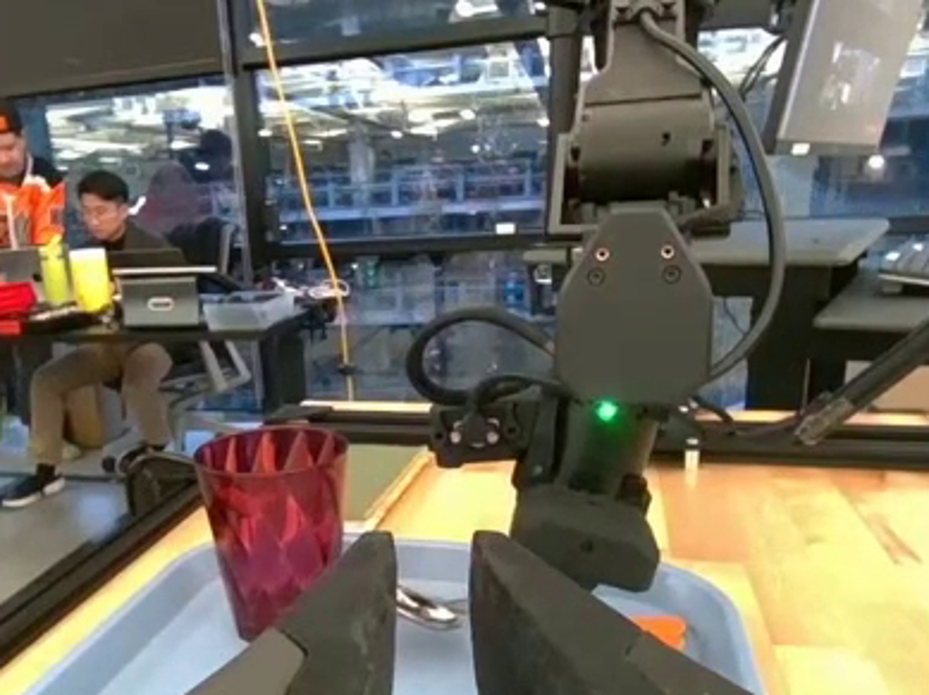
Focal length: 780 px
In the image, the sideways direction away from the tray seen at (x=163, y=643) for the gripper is right.
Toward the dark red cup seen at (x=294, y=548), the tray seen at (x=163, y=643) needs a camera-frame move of 7.9 cm right, 5.9 cm up and 1.5 cm back.
